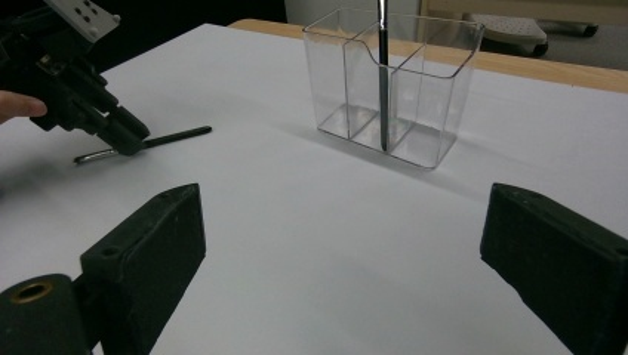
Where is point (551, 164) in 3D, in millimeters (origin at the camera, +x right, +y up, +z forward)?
(194, 10, 260)

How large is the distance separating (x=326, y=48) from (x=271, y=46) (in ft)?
0.925

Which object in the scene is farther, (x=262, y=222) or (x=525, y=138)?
(x=525, y=138)

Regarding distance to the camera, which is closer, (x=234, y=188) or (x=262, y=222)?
(x=262, y=222)

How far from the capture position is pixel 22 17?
9.48 inches

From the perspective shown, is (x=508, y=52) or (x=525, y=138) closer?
(x=525, y=138)

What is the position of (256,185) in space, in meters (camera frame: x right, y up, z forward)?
(-0.050, -0.008, 0.285)

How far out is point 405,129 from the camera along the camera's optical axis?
26.0cm

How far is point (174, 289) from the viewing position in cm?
7.7

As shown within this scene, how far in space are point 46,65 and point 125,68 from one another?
28.0 centimetres

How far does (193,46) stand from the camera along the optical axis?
551 mm

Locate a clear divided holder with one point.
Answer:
(393, 82)

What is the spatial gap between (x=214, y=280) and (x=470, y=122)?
271 mm

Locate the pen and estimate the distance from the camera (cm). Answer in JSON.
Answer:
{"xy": [175, 136], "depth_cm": 34.8}

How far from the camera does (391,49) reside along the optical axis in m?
0.284

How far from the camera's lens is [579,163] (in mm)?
258

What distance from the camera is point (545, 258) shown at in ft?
0.248

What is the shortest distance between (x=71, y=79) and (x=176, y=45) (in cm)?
30.8

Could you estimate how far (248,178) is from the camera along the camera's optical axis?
29.3 centimetres
